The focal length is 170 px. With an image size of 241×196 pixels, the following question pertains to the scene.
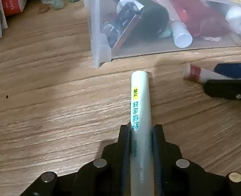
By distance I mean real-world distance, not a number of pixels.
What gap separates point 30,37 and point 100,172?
193 millimetres

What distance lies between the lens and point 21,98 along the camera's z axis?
0.146 m

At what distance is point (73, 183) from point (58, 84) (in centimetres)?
10.3

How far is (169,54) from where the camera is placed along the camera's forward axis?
0.184 meters

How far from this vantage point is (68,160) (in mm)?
121

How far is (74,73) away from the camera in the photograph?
0.165m

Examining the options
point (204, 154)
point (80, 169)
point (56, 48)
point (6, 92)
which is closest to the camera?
point (80, 169)

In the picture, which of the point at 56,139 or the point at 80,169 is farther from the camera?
the point at 56,139

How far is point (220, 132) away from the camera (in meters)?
0.136

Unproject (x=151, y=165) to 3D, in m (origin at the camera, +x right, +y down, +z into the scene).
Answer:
(0.020, 0.047, 0.111)

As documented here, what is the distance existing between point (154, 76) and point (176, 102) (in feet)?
0.112

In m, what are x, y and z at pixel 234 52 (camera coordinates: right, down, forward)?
(0.160, -0.063, 0.198)

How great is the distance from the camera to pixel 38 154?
0.396ft

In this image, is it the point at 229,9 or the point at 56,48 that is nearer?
the point at 229,9

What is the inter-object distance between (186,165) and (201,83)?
111 millimetres

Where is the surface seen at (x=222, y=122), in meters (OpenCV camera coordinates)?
(0.095, 0.025, 0.142)

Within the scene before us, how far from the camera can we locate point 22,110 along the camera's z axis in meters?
0.140

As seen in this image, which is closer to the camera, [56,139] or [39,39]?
[56,139]

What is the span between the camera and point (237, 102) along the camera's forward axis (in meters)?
0.154

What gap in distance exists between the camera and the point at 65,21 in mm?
212

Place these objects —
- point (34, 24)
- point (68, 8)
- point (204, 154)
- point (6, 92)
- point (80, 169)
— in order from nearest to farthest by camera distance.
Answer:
point (80, 169), point (204, 154), point (6, 92), point (34, 24), point (68, 8)

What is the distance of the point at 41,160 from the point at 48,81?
7.5cm

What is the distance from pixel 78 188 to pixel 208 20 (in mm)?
177
